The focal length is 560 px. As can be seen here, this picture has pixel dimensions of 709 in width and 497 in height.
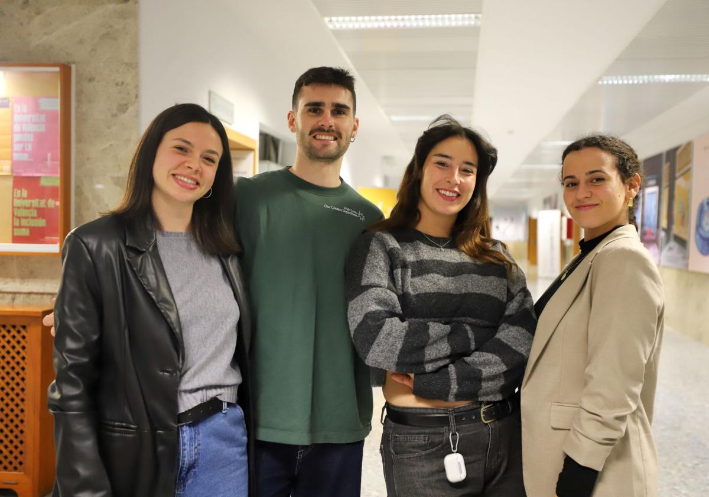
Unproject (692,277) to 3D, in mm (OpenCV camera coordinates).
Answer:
(5330, 461, 8883)

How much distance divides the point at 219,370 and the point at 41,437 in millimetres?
2135

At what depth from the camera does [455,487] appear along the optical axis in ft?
5.49

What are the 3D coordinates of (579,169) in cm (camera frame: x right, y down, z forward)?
(72, -25, 181)

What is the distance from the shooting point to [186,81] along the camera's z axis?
163 inches

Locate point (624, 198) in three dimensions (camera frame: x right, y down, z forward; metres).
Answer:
(0.86, -0.16, 1.80)

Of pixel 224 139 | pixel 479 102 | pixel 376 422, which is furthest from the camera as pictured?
pixel 479 102

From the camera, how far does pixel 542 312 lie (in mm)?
1771

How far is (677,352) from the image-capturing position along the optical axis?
25.3 ft

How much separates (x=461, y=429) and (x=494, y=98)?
6692 millimetres

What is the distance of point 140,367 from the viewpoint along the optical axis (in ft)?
5.16

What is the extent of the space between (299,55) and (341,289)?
4.90 m

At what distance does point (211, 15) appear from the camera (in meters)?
4.51

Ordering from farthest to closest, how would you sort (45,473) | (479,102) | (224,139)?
(479,102) → (45,473) → (224,139)

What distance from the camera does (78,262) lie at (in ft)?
5.03

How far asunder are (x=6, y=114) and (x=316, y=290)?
8.60 ft

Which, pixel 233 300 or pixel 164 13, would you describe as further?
pixel 164 13

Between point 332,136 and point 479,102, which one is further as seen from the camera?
point 479,102

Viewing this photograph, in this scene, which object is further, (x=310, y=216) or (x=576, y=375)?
(x=310, y=216)

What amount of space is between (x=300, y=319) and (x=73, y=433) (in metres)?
0.76

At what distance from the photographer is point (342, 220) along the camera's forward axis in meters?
2.09

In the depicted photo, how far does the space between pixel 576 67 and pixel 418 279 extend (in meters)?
5.29

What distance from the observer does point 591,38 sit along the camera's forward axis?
5262 mm
